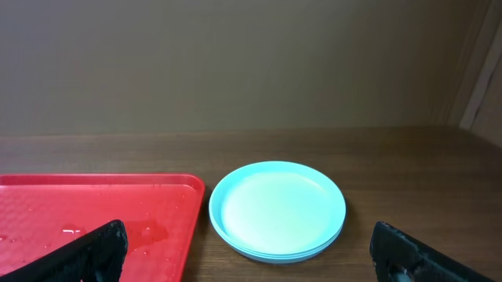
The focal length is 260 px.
distance from fingertips to the tray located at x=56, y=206? Use a full sentence.
Answer: The gap from the gripper tips to the tray is around 41.9 centimeters.
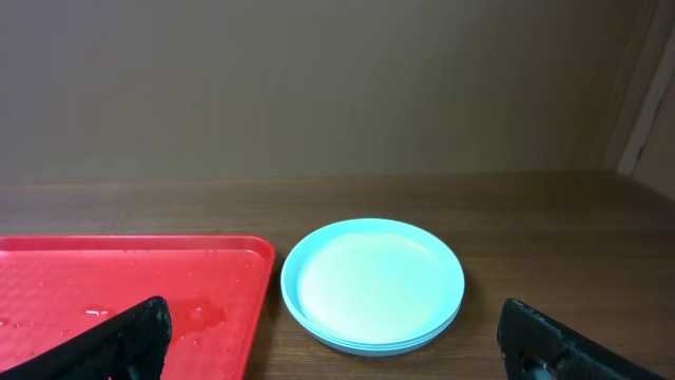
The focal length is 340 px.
distance from fingertips to the tray located at x=76, y=279? Use a full sentence.
Answer: The gap from the gripper tips to the tray located at x=76, y=279 is around 41.9 centimeters.
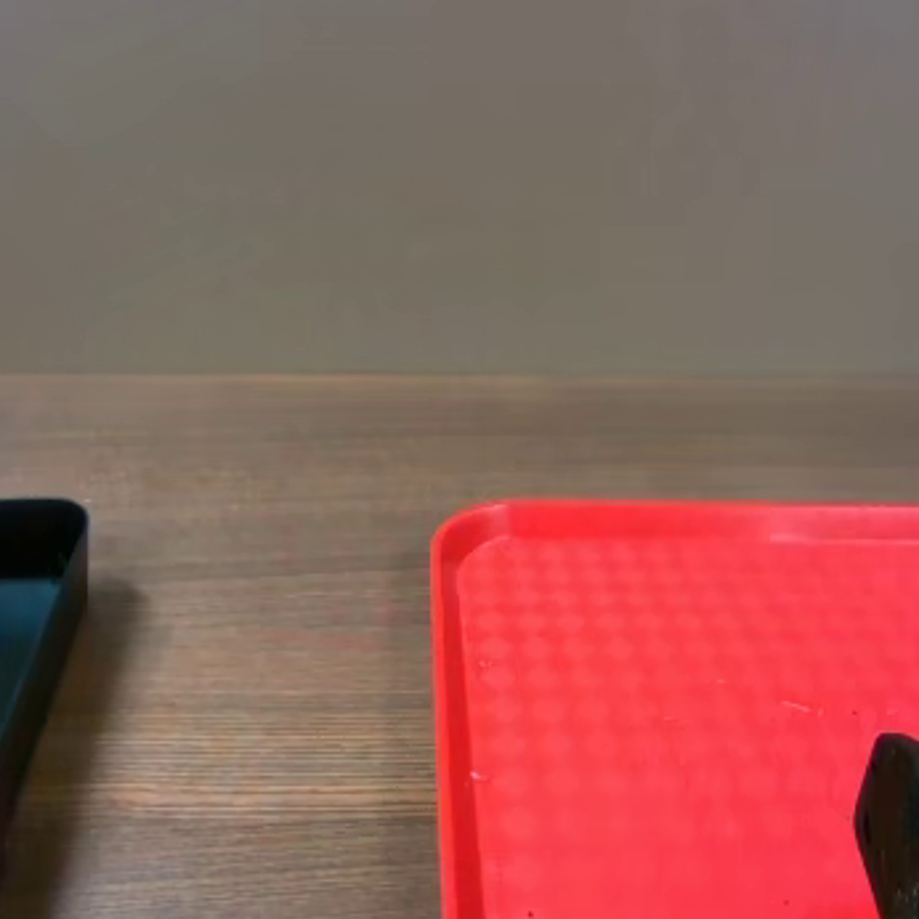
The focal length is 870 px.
distance from fingertips to the tray located at x=691, y=646? Use a full sentence.
Answer: The gap from the gripper tips to the tray located at x=691, y=646 is around 30.0 centimeters.
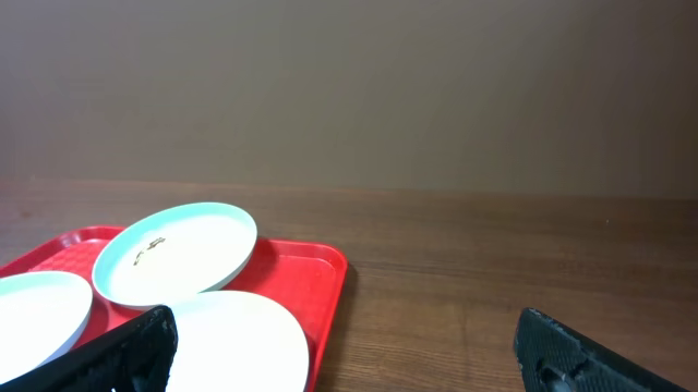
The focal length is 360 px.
distance from fingertips to the tray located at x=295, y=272? Use a full sentence.
Answer: The gap from the gripper tips to the tray is around 32.8 centimeters.
